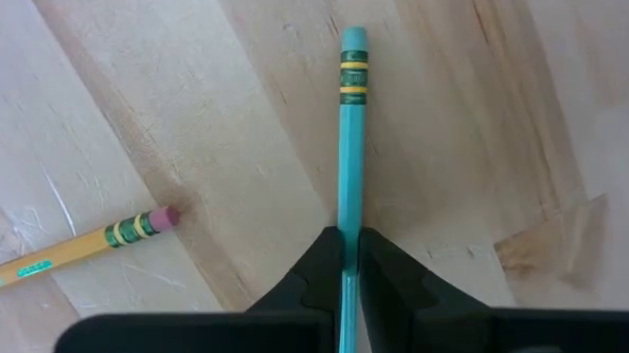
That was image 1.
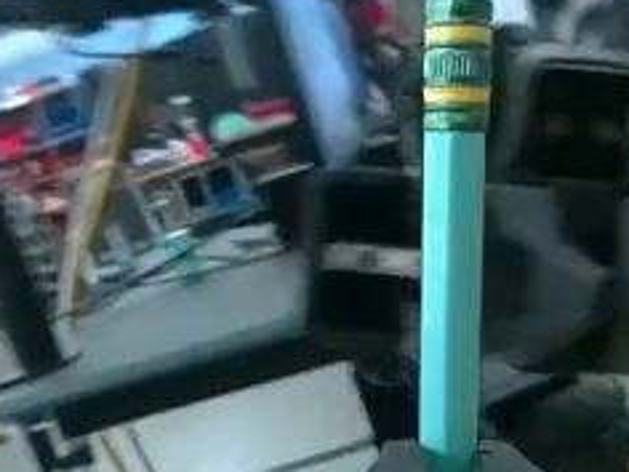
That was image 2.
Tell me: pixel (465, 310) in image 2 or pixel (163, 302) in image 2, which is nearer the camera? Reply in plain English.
I'd say pixel (465, 310) in image 2.
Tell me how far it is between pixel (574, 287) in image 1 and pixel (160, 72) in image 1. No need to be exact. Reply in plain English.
~6 inches
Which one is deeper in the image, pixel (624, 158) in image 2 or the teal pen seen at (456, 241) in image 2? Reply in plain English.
Pixel (624, 158) in image 2, by depth.
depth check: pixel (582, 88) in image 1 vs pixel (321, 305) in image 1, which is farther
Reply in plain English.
I'd go with pixel (582, 88) in image 1.
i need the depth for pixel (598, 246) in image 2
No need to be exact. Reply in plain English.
I'd estimate 12 inches.
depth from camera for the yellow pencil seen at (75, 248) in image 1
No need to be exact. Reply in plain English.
It's about 4 inches away.
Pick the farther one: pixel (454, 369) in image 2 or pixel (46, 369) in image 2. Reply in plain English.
Pixel (46, 369) in image 2 is the more distant one.
